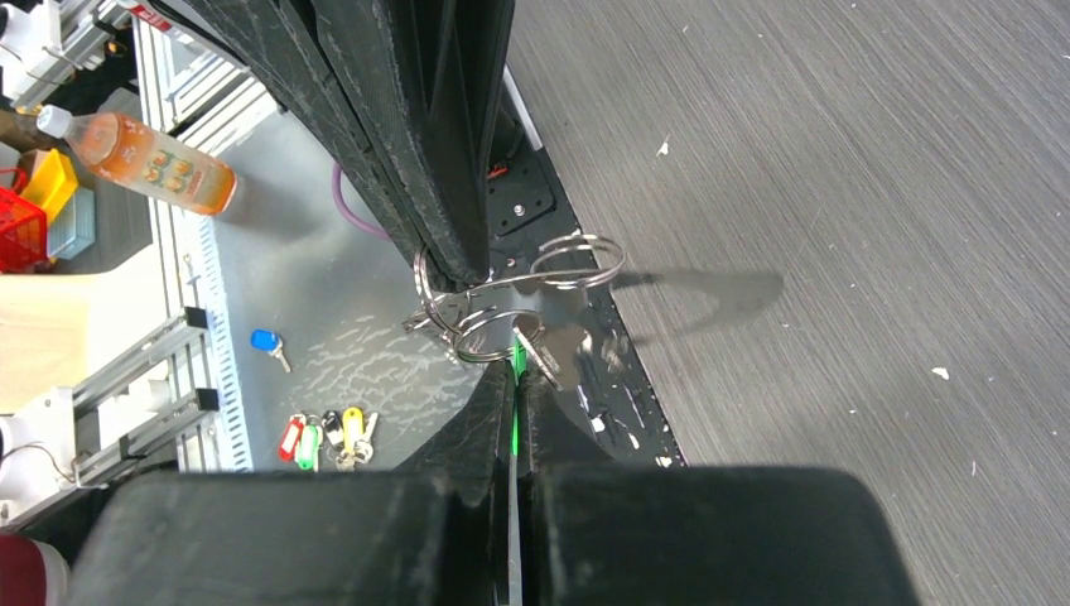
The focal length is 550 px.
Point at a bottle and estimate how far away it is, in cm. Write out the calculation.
Pixel: (128, 154)
Edge pixels: (122, 186), (147, 128)
Size in pixels = √((147 − 122)² + (186 − 128)²) = 63 px
Actual size ≈ 7.4 cm
Depth = focal length × actual size / size in pixels = 550 × 7.4 / 63 = 64.6 cm
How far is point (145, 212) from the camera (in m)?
2.210
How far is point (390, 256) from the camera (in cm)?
60.5
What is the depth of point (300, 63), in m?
0.104
